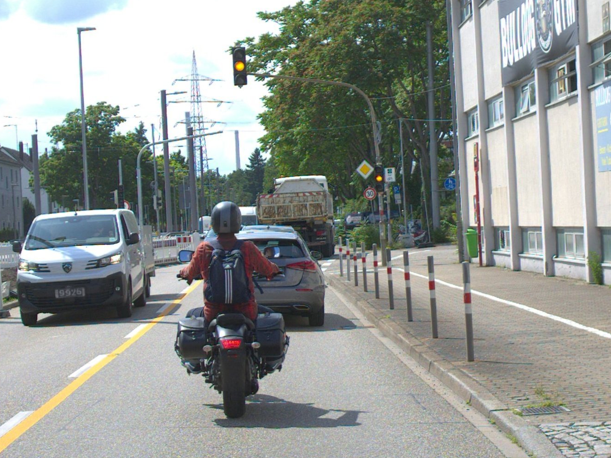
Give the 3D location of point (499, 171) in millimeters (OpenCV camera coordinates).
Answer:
(5006, -1460, 40790)

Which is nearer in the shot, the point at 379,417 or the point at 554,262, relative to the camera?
the point at 379,417

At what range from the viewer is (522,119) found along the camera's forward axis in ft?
120

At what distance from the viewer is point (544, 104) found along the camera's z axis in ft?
113

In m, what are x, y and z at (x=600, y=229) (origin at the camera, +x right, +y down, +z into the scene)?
(5.21, 0.02, 27.94)

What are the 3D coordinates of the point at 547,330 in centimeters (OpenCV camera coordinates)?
(287, 120, 1872)

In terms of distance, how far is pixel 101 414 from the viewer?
40.9ft

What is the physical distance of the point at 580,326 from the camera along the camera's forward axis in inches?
759

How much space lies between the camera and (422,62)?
7598 centimetres

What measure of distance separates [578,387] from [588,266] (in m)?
17.4

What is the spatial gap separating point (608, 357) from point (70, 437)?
237 inches

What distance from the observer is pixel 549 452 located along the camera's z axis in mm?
9851

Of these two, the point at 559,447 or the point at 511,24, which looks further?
the point at 511,24

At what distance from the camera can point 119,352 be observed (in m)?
19.1

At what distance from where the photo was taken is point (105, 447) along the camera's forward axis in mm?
10531

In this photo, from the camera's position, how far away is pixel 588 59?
28.0 m

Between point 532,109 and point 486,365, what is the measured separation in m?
21.8

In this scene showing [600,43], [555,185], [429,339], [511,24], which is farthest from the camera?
[511,24]

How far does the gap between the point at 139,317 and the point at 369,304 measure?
161 inches

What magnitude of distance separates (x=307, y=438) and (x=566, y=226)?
21.8 metres

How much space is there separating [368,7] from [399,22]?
3.72 m

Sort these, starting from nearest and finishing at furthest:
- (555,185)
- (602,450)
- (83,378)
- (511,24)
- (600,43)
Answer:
(602,450) → (83,378) → (600,43) → (555,185) → (511,24)

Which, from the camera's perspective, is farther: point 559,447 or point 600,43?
point 600,43
